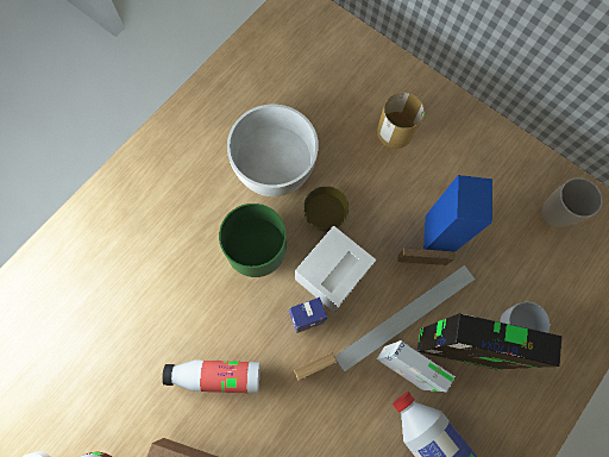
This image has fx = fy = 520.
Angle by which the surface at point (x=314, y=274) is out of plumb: 90 deg
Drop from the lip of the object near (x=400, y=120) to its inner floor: 75 mm
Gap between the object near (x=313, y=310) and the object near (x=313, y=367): 47 mm
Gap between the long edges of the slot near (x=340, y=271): 20 mm
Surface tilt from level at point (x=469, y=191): 0 deg
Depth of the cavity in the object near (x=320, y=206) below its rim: 26 mm
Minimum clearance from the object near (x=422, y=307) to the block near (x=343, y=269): 55 mm
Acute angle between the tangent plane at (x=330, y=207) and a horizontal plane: 0 deg
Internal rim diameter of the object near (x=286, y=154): 137 mm
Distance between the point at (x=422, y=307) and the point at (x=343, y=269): 152 mm
